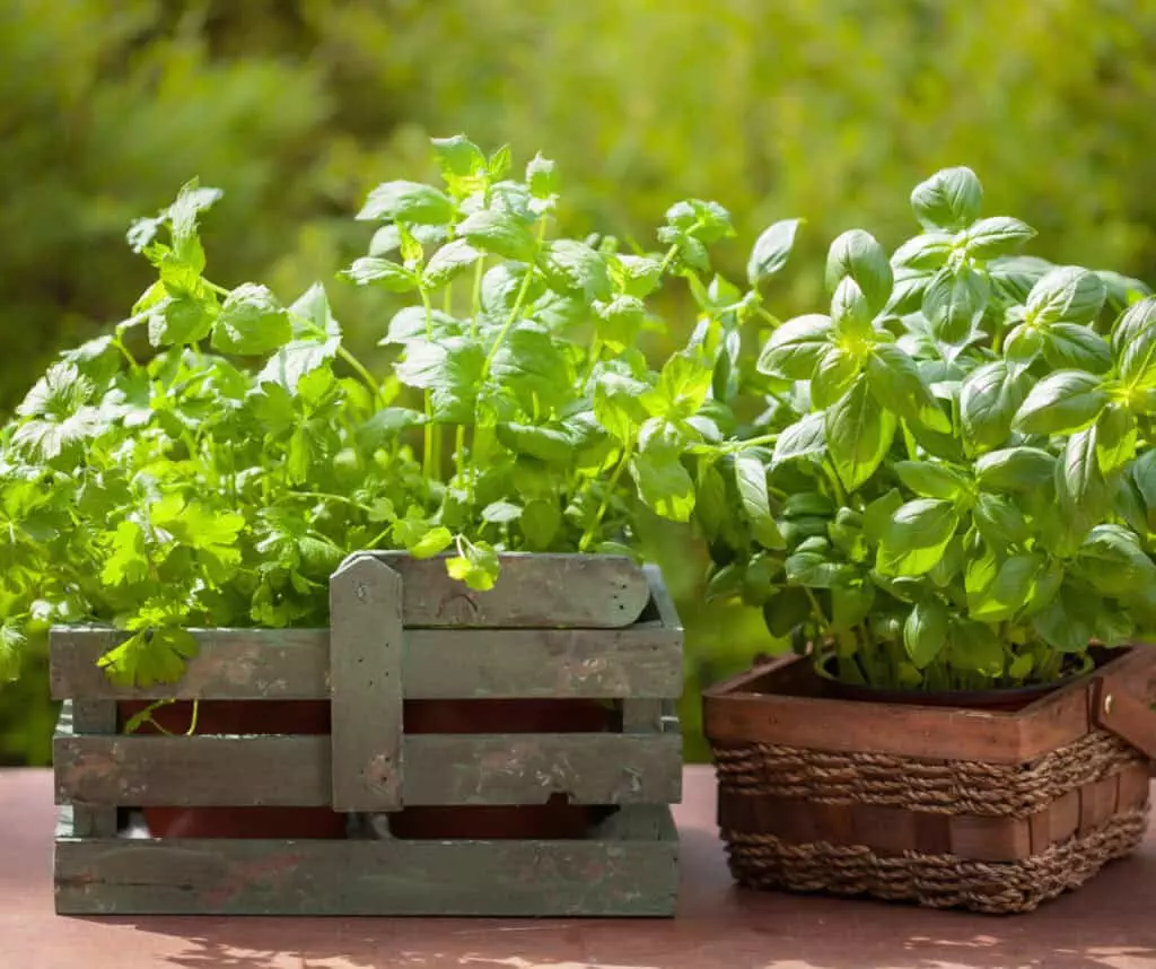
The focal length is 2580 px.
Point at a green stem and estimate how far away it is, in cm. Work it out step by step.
Location: (429, 428)
Opposite edges: (425, 287), (434, 479)
Size in pixels = √((434 - 425)² + (479 - 287)²) = 192 px
Physical size ≈ 9.7 cm
Depth = focal length · physical size / size in pixels = 2580 · 9.7 / 192 = 130.3 cm
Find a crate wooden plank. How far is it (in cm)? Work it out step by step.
Location: (312, 770)
Opposite edges: (58, 770), (677, 770)
Size in pixels = 677 - 58 = 619 px
Physical size ≈ 29.8 cm
Depth = focal length · physical size / size in pixels = 2580 · 29.8 / 619 = 124.2 cm
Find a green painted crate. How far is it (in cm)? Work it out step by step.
Location: (384, 761)
Opposite edges: (60, 803), (671, 710)
Size in pixels = √((671 - 60)² + (803 - 710)²) = 618 px
Physical size ≈ 29.7 cm
Depth = focal length · physical size / size in pixels = 2580 · 29.7 / 618 = 124.0 cm
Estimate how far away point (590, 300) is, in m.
1.250
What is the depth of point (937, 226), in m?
1.267
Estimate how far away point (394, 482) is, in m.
1.295
